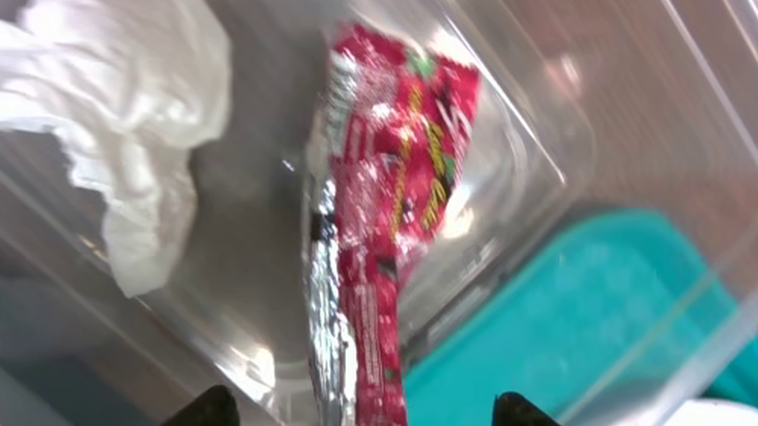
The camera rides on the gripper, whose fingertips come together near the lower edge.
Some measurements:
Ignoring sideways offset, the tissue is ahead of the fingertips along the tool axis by 6.2 centimetres.
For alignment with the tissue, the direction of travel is left.
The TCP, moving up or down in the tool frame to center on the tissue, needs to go 5.5 centimetres up.
